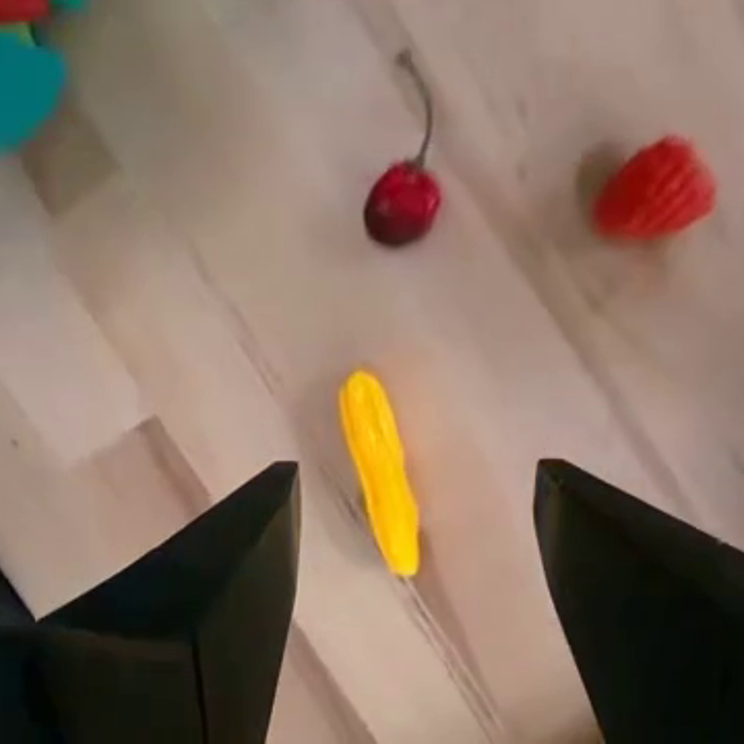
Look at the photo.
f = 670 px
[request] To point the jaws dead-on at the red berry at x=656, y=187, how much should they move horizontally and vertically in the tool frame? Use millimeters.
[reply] 61 mm right; 41 mm up
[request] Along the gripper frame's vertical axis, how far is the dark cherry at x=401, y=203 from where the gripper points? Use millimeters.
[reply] 35 mm up
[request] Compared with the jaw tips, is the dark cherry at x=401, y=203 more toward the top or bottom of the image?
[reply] Top
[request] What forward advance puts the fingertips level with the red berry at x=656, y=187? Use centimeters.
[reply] Approx. 7.3 cm
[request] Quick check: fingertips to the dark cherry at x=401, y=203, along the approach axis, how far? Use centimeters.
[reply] Approx. 8.7 cm
